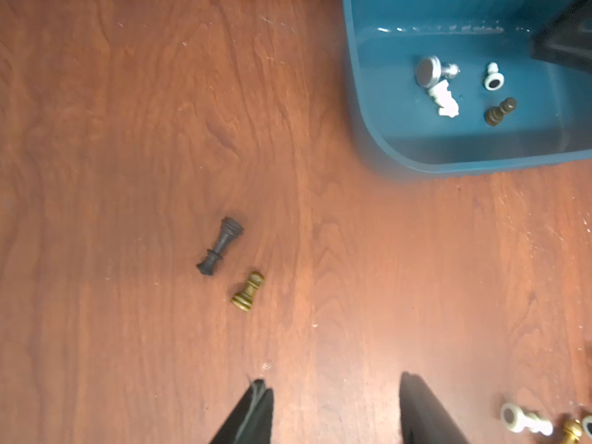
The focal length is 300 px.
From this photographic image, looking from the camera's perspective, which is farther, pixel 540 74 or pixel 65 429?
pixel 540 74

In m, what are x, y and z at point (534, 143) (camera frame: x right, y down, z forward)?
(0.232, -0.071, 0.255)

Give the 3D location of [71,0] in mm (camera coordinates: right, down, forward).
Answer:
(-179, -169, 267)

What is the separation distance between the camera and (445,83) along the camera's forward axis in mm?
251

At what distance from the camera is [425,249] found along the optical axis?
250 millimetres

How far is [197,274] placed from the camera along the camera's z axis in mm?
241

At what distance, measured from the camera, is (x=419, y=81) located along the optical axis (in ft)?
0.848

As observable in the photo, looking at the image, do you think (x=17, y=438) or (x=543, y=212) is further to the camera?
(x=543, y=212)

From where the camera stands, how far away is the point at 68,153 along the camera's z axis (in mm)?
251

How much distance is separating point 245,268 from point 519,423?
0.253 m

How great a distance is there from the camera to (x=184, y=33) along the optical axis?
0.870 ft

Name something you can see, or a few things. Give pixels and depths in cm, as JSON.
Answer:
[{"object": "gold pawn", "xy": [249, 292], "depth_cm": 23.2}]

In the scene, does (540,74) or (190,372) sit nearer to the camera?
(190,372)

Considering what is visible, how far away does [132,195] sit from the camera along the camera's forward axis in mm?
248

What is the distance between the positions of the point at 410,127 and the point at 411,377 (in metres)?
0.222

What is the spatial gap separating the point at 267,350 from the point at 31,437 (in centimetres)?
15.7

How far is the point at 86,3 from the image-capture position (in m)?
0.267

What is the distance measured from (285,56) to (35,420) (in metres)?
0.310
